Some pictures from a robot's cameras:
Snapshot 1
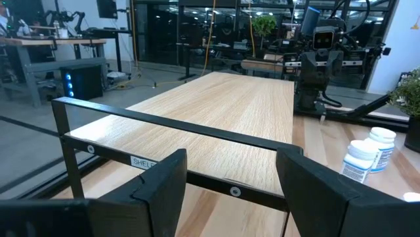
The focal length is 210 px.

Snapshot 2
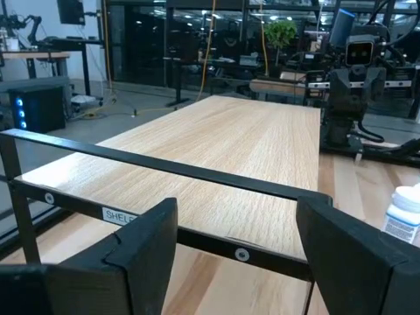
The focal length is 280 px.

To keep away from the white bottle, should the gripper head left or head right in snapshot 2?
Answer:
left
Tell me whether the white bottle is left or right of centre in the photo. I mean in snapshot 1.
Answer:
right
